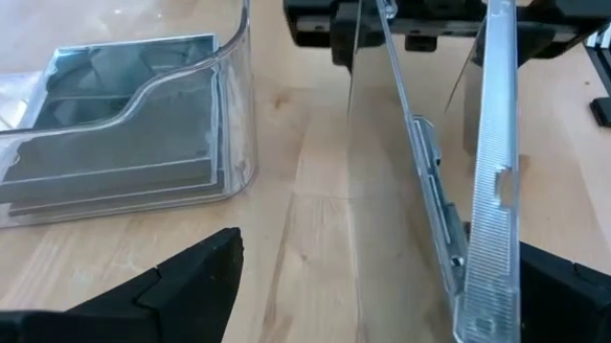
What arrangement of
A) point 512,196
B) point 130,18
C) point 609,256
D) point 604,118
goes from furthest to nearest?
point 130,18, point 604,118, point 609,256, point 512,196

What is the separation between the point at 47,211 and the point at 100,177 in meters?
0.04

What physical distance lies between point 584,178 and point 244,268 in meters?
0.22

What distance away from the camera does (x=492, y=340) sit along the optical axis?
0.199 feet

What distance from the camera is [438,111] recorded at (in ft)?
0.83

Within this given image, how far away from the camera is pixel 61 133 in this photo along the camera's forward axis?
168 millimetres

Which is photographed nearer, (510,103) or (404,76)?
(510,103)

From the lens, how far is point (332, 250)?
0.628 ft

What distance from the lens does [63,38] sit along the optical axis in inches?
12.67

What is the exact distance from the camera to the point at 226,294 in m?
0.09

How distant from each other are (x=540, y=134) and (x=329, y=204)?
165mm

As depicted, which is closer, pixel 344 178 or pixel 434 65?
pixel 344 178

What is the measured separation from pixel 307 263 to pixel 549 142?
192mm

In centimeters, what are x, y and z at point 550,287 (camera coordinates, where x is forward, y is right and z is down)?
(6.7, 5.0, 2.4)

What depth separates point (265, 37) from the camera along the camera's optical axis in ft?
1.04

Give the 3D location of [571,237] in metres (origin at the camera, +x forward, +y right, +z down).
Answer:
(0.191, 0.156, 0.039)

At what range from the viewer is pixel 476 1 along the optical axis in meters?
0.20

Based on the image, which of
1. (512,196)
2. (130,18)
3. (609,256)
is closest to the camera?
(512,196)

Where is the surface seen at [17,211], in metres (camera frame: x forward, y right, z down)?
(0.200, -0.167, 0.023)

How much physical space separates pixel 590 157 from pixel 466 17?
132mm

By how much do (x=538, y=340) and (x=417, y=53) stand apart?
0.27 metres

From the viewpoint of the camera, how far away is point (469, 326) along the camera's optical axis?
0.207 feet

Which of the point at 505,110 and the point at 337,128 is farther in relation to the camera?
the point at 337,128
